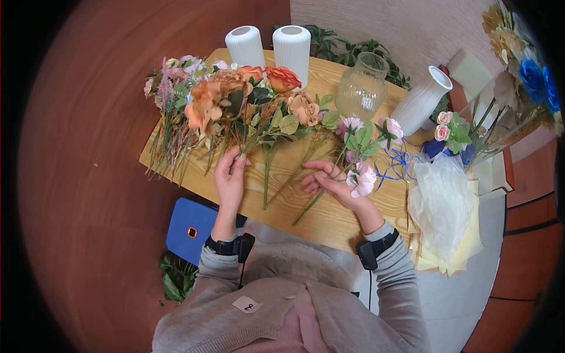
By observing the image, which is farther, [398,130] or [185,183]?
[185,183]

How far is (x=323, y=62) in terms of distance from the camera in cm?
55.5

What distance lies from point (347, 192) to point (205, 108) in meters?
0.284

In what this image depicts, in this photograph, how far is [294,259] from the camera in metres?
0.546

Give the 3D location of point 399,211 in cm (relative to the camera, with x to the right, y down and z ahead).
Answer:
(27.8, 8.8, 41.4)

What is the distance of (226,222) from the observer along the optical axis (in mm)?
340

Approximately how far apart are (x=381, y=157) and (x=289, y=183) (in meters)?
0.260

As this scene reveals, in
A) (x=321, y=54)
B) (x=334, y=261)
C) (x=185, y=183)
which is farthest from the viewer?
(x=321, y=54)

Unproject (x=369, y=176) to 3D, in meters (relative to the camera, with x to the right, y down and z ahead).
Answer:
(0.140, -0.003, 0.316)

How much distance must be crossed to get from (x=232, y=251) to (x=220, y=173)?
6.90 inches

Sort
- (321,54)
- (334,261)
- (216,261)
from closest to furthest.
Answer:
(216,261) < (334,261) < (321,54)

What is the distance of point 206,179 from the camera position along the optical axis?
1.452 feet

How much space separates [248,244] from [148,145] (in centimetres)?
51.5

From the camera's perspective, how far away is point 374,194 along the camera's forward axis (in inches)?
16.80

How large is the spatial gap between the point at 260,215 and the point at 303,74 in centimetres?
40.1

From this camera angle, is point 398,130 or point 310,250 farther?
point 310,250

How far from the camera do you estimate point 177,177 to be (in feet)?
1.485

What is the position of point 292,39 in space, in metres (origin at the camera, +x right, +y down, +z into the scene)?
(-0.004, -0.327, 0.335)

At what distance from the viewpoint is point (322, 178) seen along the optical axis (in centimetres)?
36.4

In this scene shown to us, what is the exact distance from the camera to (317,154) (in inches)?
18.13

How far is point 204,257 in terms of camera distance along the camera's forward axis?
331mm

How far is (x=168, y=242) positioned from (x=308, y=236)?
0.717m
